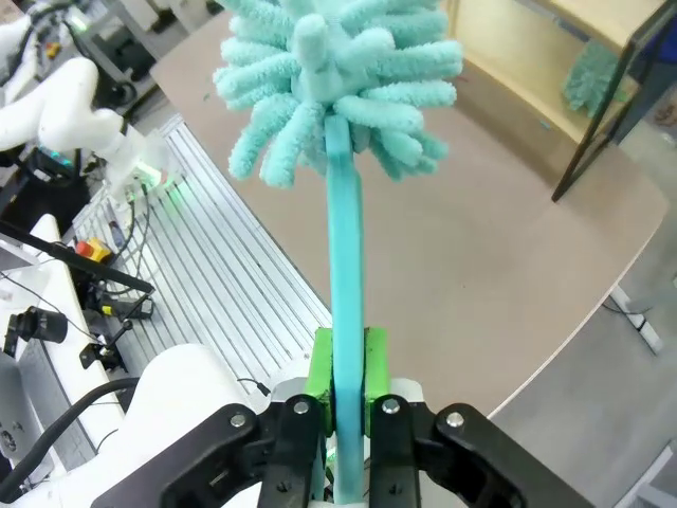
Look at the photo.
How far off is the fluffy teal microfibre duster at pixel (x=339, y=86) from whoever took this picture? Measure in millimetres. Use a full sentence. From the viewpoint of this photo, the fluffy teal microfibre duster at pixel (x=339, y=86) is 102 mm away.
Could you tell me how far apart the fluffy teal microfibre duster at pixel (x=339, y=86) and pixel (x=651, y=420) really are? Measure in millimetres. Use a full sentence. As the crow flies, the fluffy teal microfibre duster at pixel (x=339, y=86) to pixel (x=651, y=420) is 1691 mm.
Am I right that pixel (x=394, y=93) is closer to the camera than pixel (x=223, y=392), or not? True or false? true
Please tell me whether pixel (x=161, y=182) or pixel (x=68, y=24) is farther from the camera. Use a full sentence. Comparing pixel (x=68, y=24) and pixel (x=161, y=182), the more distant object is pixel (x=68, y=24).
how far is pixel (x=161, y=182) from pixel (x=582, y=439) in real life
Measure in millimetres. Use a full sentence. A string stretched from pixel (x=582, y=439) to pixel (x=161, y=182) would measure 1657 mm.
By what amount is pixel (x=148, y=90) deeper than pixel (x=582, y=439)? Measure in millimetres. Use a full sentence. The camera's distance to pixel (x=148, y=90) is greater than its distance to pixel (x=582, y=439) by 939 mm.
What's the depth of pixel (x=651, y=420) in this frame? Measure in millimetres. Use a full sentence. Pixel (x=651, y=420) is at a depth of 1043 mm.
